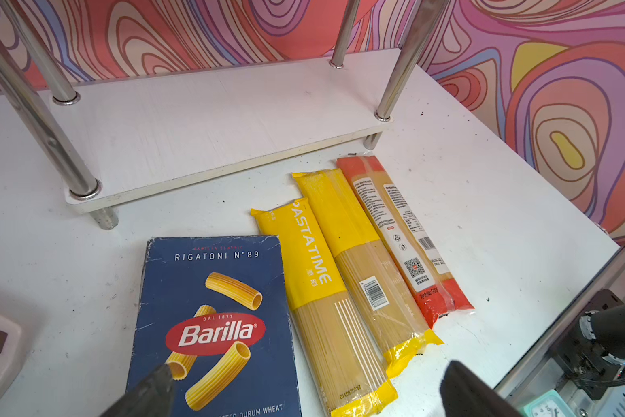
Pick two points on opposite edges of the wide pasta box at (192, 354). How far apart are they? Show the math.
Actual span ~ 13.8 cm
Edges: (130, 362), (292, 343)
Span in pixels = sqrt((292 - 130)**2 + (362 - 343)**2) = 163 px
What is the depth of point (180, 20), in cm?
52.3
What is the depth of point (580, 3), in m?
0.528
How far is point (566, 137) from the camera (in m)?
0.605
